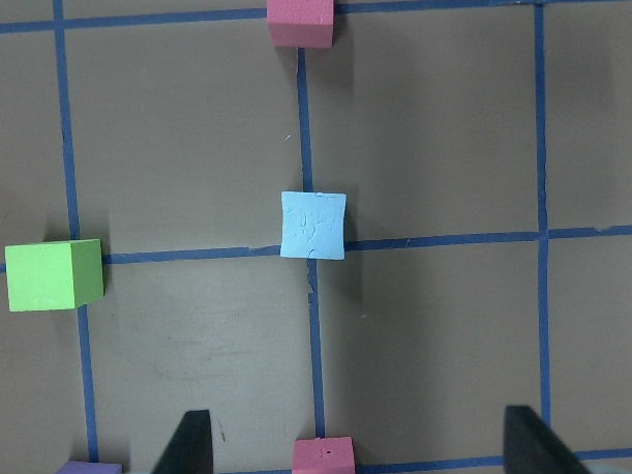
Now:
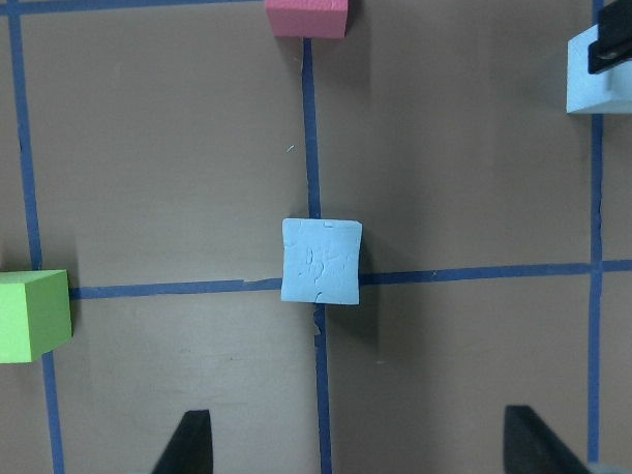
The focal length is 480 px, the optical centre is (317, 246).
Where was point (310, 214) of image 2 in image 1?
[304, 189]
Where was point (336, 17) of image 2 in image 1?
[324, 30]
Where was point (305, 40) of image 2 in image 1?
[299, 50]
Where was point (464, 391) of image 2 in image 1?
[435, 341]
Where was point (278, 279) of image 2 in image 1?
[278, 245]
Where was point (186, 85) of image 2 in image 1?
[202, 85]
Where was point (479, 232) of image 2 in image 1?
[445, 206]
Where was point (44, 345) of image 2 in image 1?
[83, 299]
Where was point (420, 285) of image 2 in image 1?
[397, 250]
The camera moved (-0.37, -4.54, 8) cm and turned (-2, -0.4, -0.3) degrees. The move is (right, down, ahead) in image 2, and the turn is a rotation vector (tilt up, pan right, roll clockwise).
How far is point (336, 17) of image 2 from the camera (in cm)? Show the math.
Match in image 1: (324, 30)
Lens distortion: small
Corrected for the turn = (324, 30) rotated by (2, 0.4, 0.3) degrees = (329, 10)
Parallax in x = 329 − 336 = -7 px, too small to triangulate
Depth ≈ 34.7 cm
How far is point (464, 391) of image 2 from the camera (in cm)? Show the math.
Match in image 1: (435, 341)
Lens distortion: small
Corrected for the turn = (435, 341) rotated by (2, 0.4, 0.3) degrees = (437, 324)
Parallax in y = 324 − 391 = -67 px
Pixels from centre = 324 − 246 = 78 px
Depth = (focal length × move down − pixels from centre × move ahead) ÷ parallax = (480 × (-4.54) − 78 × 8) ÷ (-67) = (-2179.2 − 624) ÷ (-67) = -2803.2 ÷ (-67) = 41.8 cm
